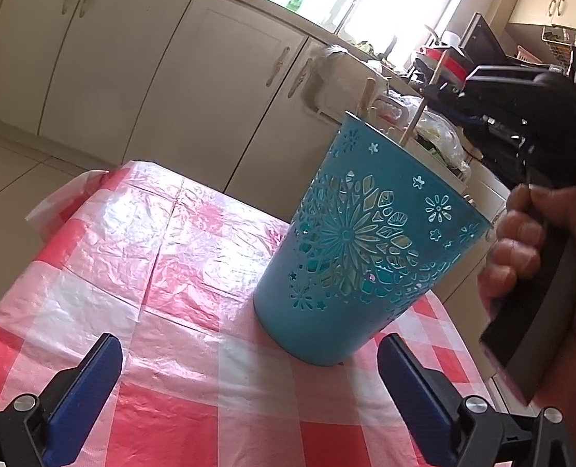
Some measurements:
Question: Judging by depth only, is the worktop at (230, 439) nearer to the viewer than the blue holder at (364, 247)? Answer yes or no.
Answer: Yes

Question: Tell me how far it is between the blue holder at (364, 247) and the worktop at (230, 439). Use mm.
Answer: Around 129 mm

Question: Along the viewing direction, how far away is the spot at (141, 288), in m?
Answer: Around 0.192 m

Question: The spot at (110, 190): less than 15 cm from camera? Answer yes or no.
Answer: No

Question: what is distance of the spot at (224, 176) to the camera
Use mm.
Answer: Around 1051 mm

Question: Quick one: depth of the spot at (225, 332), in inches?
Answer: Around 8.1 in

